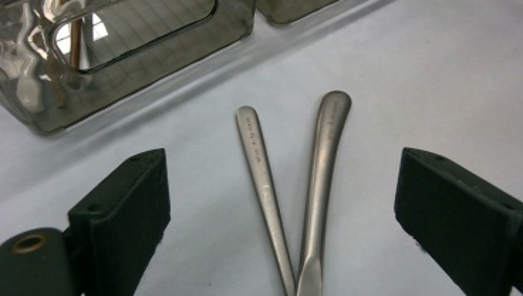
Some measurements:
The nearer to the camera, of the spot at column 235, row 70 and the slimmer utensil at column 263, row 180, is the slimmer utensil at column 263, row 180.
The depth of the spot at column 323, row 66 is 21 cm.
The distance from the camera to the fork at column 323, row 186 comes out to 17 cm.
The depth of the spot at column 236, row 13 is 19 cm.
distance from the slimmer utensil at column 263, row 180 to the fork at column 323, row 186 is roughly 3 cm
